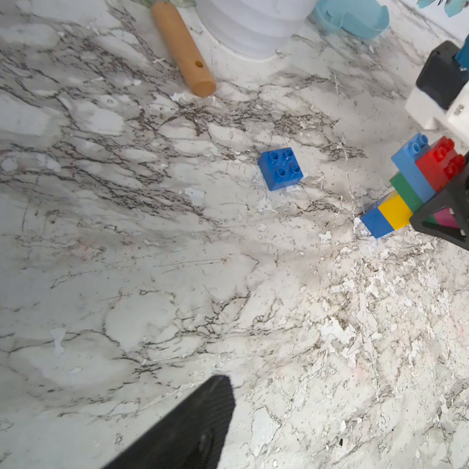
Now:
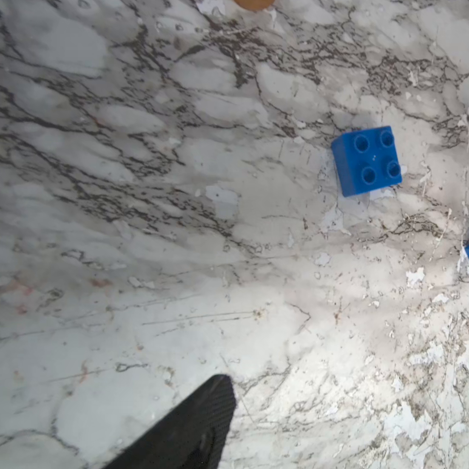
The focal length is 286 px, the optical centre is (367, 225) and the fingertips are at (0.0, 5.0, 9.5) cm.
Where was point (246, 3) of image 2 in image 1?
[200, 93]
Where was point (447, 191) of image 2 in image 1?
[337, 185]
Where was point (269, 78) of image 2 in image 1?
[215, 130]
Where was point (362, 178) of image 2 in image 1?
[277, 174]
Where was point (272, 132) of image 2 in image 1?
[220, 158]
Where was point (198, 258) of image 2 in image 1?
[184, 228]
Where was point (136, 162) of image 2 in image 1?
[143, 177]
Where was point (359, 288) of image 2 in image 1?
[288, 244]
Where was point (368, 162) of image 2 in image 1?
[280, 165]
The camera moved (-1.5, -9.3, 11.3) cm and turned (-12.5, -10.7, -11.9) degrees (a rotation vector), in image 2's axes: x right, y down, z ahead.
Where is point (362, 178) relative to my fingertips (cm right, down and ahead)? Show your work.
Match in image 1: (277, 174)
Lens distortion: small
Corrected for the turn = (277, 174) rotated by (12.5, 10.7, 11.9) degrees = (348, 96)
Parallax in y = 96 - 178 = -82 px
Pixels from centre = 96 - 225 = -129 px
Depth = (focal length × move down - pixels from centre × move ahead) / parallax = (286 × (-9.3) - (-129) × 11.3) / (-82) = (-2659.8 - (-1457.7)) / (-82) = -1202.1 / (-82) = 14.7 cm
Right of the camera ≈ -0.2 cm
Down from the camera ≈ -2.2 cm
From the fingertips = (right, down, depth) - fingertips = (-0.2, -2.2, 14.7) - (0.0, 5.0, 9.5) = (-0.2, -7.2, 5.2) cm
Between the fingers? no
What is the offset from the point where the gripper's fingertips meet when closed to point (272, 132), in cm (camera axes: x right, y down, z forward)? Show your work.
Match in image 1: (220, 158)
Lens distortion: small
Corrected for the turn = (220, 158) rotated by (12.5, 10.7, 11.9) degrees = (296, 71)
Parallax in y = 71 - 132 = -61 px
Pixels from centre = 71 - 225 = -154 px
Depth = (focal length × move down - pixels from centre × move ahead) / parallax = (286 × (-9.3) - (-154) × 11.3) / (-61) = (-2659.8 - (-1740.2)) / (-61) = -919.6 / (-61) = 15.1 cm
Right of the camera ≈ -5.0 cm
Down from the camera ≈ -4.6 cm
From the fingertips = (right, down, depth) - fingertips = (-5.0, -4.6, 15.1) - (0.0, 5.0, 9.5) = (-5.0, -9.6, 5.6) cm
Between the fingers? no
